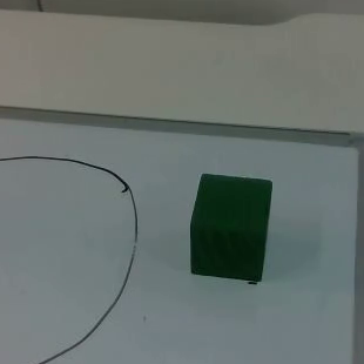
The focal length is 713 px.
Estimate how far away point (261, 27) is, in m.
0.705
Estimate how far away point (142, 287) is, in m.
0.483
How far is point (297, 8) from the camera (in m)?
0.737
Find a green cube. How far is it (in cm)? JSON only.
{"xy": [230, 224], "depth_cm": 45.1}
